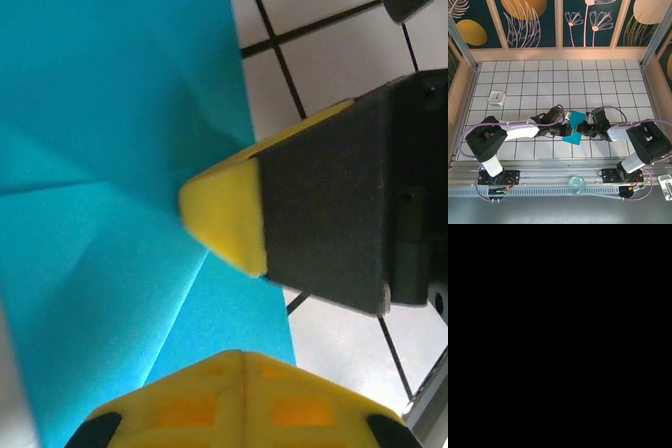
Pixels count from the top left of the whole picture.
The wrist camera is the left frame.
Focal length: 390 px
between pixel column 308, row 393 and the sheet at column 88, row 188 which is further from camera
Of pixel column 308, row 393 and the sheet at column 88, row 188, the one sitting further away is the sheet at column 88, row 188.
How far does the camera sit from pixel column 90, row 50?
The camera sees pixel column 90, row 50 at a depth of 120 mm.
Checking: how far is pixel column 202, row 172 from my camera right now?
In this image, the depth of pixel column 202, row 172 is roughly 132 mm.
What's the range from the camera to pixel column 69, row 422?
The camera is separated from pixel column 69, row 422 by 114 mm.
what is distance between the sheet at column 88, row 188 and pixel column 202, row 172
A straight line from the sheet at column 88, row 188 to pixel column 202, row 172 would be 37 mm long.
Compute the depth of pixel column 99, row 164 in camera coordinates.
From the look of it, pixel column 99, row 164 is 121 mm from the camera.
Give me the depth of pixel column 33, row 159.
Pixel column 33, row 159 appears at a camera distance of 111 mm.
